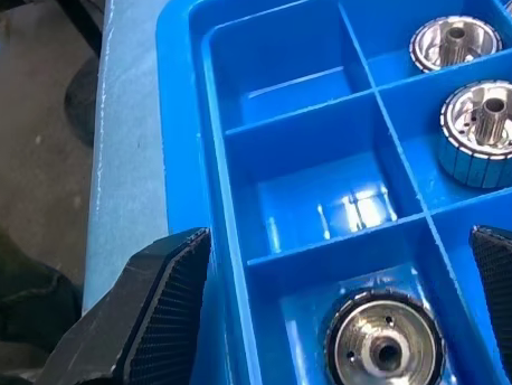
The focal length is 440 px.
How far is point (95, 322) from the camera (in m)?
0.07
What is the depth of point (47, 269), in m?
0.77
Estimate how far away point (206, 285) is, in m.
0.11
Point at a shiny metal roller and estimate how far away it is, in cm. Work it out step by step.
Pixel: (448, 40)
Opposite edges: (410, 51), (494, 29)
Size in the image = √((494 − 410)² + (51 − 29)²) = 87 px
True size ≈ 3.1 cm
Depth = focal length × true size / size in the image = 440 × 3.1 / 87 = 15.7 cm
